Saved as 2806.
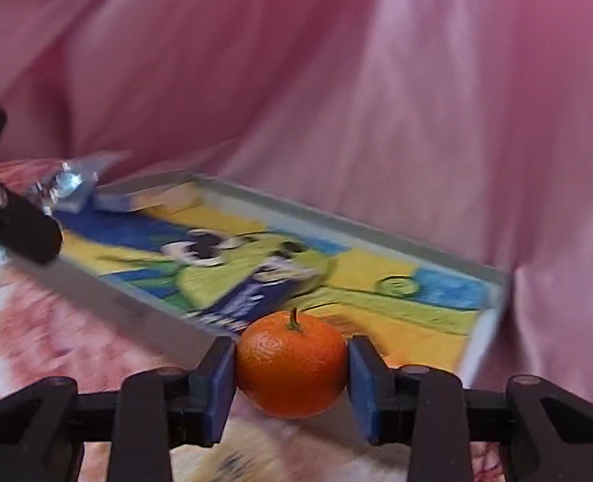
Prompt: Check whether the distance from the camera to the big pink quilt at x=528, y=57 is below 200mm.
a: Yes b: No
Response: b

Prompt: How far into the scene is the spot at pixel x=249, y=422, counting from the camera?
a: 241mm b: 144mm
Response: a

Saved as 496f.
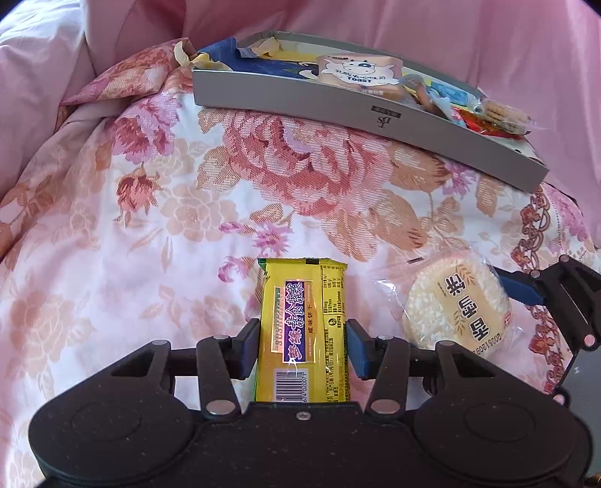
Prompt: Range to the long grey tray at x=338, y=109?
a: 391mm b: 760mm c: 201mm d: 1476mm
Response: c

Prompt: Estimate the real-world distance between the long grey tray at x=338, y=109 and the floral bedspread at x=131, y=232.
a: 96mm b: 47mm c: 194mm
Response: c

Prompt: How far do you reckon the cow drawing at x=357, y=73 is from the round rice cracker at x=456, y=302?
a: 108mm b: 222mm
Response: b

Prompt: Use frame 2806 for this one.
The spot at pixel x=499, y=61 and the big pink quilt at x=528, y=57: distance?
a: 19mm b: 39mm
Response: b

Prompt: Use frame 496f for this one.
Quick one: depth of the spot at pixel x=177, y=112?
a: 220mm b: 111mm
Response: a

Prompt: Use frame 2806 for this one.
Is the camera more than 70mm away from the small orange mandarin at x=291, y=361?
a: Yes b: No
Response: a

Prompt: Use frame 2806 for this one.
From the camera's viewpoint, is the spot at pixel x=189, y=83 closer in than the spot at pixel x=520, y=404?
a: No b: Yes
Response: a

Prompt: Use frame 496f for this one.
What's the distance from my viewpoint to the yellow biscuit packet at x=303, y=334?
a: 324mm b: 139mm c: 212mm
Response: b

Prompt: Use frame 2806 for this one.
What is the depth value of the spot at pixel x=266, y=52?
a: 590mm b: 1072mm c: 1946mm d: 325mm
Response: a

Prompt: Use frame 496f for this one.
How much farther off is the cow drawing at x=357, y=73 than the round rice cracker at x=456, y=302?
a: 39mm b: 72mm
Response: b

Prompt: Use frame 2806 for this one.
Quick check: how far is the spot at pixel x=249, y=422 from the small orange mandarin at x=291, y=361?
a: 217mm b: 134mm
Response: b

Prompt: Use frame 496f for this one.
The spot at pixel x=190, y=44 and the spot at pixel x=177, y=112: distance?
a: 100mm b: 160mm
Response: b

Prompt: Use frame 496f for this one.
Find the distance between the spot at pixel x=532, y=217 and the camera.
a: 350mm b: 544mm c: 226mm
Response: c

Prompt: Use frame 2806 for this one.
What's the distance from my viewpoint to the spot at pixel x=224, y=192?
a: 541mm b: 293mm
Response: a

